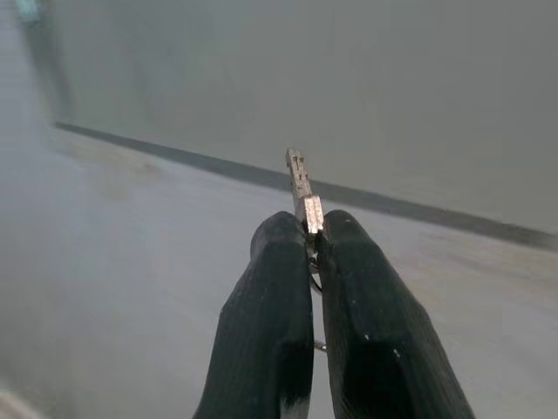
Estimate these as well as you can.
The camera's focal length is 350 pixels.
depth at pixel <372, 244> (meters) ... 0.077
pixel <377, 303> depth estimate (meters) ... 0.063
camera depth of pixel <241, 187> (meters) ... 0.180
